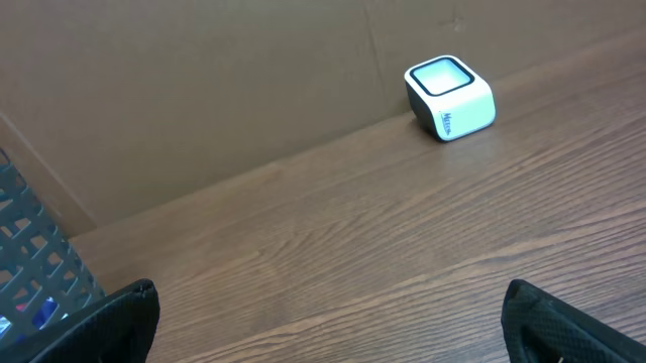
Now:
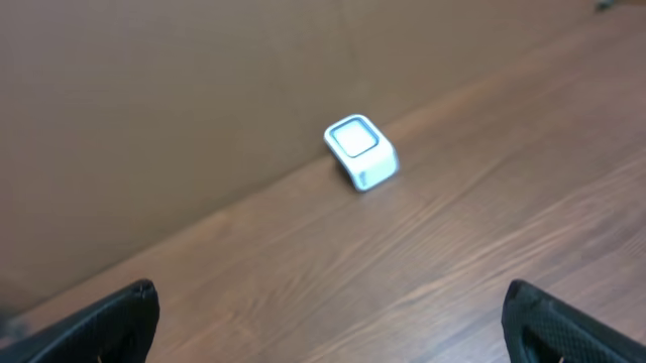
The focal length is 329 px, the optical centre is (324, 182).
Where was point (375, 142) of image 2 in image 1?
[468, 81]
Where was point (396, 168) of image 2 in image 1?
[493, 118]
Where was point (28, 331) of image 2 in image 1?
[74, 249]
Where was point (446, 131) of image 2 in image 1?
[569, 85]
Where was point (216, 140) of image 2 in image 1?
[281, 77]
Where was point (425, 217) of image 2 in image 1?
[533, 166]
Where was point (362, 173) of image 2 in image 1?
[446, 116]
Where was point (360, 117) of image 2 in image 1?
[452, 57]
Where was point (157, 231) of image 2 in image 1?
[209, 175]
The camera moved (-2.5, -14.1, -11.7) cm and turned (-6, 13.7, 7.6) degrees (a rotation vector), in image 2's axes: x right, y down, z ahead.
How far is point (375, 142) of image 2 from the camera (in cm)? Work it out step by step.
In image 1: (468, 81)
Lens distortion: small
With the camera's turn undone = (468, 81) rotated by (6, -13.7, -7.6) degrees = (370, 37)
Disparity in y = 37 - 142 = -105 px
Pixels from centre = 37 - 182 = -145 px
Depth = (focal length × move down - pixels from centre × move ahead) / disparity = (329 × (-14.1) - (-145) × (-11.7)) / (-105) = (-4638.9 - 1696.5) / (-105) = -6335.4 / (-105) = 60.3 cm
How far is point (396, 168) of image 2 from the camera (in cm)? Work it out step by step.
In image 1: (493, 118)
Lens distortion: small
With the camera's turn undone = (493, 118) rotated by (6, -13.7, -7.6) degrees = (395, 73)
Disparity in y = 73 - 168 = -95 px
Pixels from centre = 73 - 182 = -109 px
Depth = (focal length × move down - pixels from centre × move ahead) / disparity = (329 × (-14.1) - (-109) × (-11.7)) / (-95) = (-4638.9 - 1275.3) / (-95) = -5914.2 / (-95) = 62.3 cm
